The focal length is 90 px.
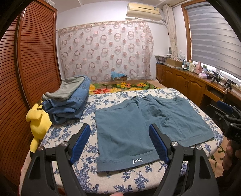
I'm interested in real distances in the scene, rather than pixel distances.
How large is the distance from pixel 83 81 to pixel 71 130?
0.251 metres

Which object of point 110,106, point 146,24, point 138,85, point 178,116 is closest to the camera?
point 178,116

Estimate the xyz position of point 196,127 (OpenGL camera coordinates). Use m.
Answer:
(0.272, -0.095, -0.237)

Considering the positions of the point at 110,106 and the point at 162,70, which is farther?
the point at 162,70

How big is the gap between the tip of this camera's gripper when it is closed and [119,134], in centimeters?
14.9

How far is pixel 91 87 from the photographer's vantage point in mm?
1398

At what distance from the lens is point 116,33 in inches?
67.50

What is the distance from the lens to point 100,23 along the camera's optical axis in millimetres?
1536

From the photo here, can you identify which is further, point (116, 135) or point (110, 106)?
point (110, 106)

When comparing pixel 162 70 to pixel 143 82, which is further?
pixel 162 70

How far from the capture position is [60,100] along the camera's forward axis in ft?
0.943

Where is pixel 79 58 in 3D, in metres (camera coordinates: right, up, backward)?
(-0.937, 0.968, -1.857)

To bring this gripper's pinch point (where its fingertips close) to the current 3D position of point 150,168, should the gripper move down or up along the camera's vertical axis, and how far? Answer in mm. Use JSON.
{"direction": "down", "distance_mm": 122}

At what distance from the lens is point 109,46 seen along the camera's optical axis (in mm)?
1846

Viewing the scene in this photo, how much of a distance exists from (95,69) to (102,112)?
1.922m

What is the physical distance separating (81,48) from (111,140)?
217.7 centimetres

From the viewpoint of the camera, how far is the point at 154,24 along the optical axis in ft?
5.384

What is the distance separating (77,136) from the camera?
8.2 centimetres

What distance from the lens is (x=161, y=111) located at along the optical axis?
317 mm

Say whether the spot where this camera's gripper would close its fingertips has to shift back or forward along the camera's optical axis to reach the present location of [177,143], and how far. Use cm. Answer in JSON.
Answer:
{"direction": "back", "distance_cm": 6.4}

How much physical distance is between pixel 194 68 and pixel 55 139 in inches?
80.36

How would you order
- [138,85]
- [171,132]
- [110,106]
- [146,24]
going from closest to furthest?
[171,132] < [110,106] < [138,85] < [146,24]

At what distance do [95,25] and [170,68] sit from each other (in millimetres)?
1933

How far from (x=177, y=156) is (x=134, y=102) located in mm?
349

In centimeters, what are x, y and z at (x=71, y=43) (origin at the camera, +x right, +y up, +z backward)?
(-111.1, 131.0, -165.0)

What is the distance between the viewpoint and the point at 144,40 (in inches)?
72.21

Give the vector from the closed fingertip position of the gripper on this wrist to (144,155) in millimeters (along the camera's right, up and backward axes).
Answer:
(61, -99, -60)
